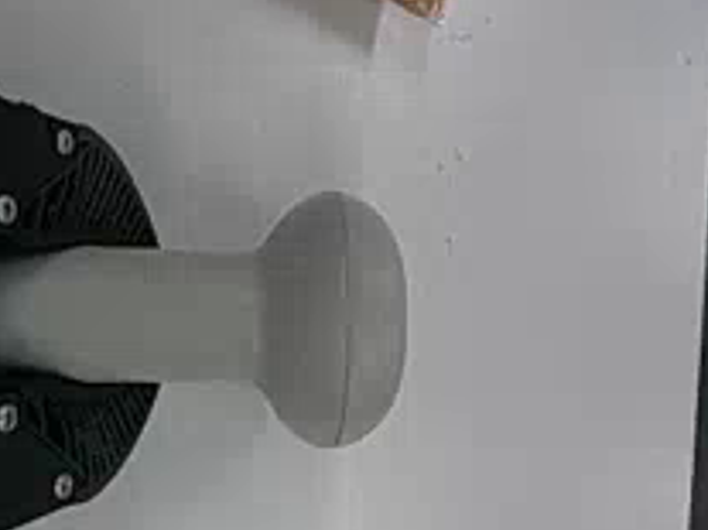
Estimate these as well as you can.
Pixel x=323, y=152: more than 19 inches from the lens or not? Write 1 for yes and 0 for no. 0
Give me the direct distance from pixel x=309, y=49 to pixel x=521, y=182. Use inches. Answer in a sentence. A string stretched from pixel x=309, y=49 to pixel x=521, y=182 would measure 4.8 inches.
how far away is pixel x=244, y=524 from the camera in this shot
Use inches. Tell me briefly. The image puts pixel x=244, y=524 at a depth of 10.0 inches.
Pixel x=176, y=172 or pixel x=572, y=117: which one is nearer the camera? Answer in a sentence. Between pixel x=176, y=172 and pixel x=572, y=117, the one closer to the camera is pixel x=176, y=172.
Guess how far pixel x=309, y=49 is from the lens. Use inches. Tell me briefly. The image puts pixel x=309, y=49 at a depth of 10.8 inches.
